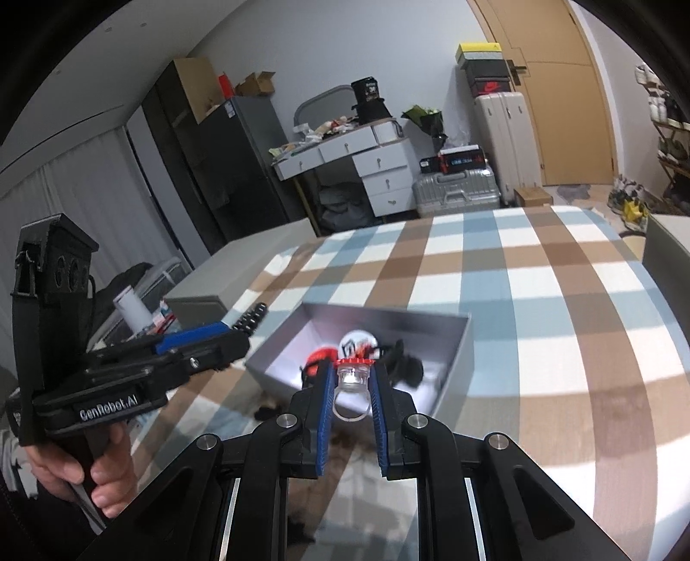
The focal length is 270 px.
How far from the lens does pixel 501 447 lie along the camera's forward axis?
0.06 meters

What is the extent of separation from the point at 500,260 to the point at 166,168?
316.8 cm

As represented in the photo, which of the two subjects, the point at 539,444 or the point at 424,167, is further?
the point at 424,167

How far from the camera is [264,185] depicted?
187.3cm

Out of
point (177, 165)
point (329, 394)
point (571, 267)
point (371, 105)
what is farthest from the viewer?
point (177, 165)

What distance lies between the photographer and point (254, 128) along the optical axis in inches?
65.71

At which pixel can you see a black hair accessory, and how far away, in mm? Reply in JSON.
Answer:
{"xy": [267, 410], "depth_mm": 246}

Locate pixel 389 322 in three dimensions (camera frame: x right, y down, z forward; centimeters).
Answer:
(3.2, 2.0, 23.3)

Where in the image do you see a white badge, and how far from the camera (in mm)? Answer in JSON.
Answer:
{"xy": [355, 343], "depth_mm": 253}

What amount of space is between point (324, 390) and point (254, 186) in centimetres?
218.5

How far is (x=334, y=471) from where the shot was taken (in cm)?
18.1

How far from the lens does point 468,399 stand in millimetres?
193

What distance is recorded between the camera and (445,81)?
1.35 m

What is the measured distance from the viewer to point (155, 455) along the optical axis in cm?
23.6

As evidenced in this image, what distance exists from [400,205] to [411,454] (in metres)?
1.78

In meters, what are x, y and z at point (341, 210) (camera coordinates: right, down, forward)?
(-0.090, -0.689, 1.978)

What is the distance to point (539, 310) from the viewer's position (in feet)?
0.76

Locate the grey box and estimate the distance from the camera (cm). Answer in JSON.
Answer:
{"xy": [457, 367], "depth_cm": 15.6}

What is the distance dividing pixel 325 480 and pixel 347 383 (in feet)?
0.40

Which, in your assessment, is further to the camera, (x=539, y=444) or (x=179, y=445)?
(x=179, y=445)
